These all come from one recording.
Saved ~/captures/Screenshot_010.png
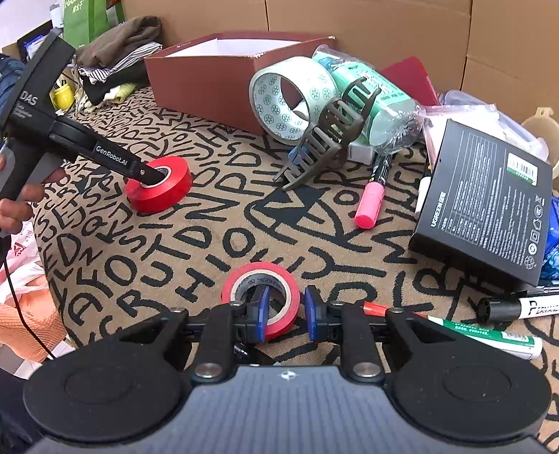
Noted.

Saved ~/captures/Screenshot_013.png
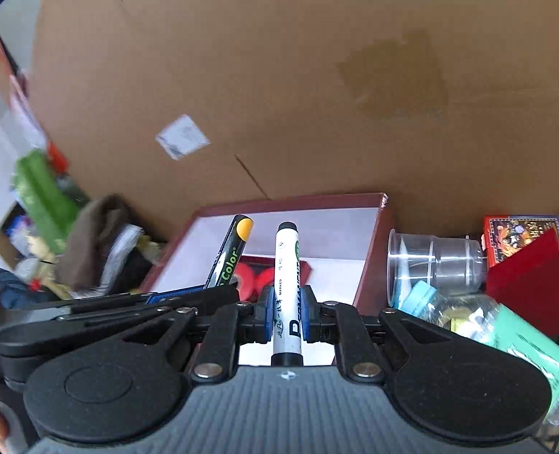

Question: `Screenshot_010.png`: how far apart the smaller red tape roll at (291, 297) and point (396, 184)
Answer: 16.8 centimeters or so.

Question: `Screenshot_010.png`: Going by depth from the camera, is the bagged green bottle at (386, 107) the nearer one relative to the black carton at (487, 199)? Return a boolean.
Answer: false

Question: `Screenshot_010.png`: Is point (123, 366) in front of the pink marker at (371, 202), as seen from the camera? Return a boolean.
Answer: true

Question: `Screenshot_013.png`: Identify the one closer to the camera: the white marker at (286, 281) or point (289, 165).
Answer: The nearer one is the white marker at (286, 281).

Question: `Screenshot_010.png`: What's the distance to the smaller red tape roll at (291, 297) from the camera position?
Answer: 13.7 centimeters from the camera.

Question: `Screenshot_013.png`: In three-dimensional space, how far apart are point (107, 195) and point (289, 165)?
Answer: Around 46.6 centimeters.

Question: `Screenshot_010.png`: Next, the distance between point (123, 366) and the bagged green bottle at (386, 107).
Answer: They're about 25.0 centimeters apart.

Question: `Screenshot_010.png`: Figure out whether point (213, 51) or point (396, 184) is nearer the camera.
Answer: Point (396, 184), by the look of it.

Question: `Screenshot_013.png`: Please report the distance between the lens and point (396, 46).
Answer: Somewhere near 13.3 centimeters.

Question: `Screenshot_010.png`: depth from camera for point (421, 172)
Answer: About 25.0 centimeters from the camera.

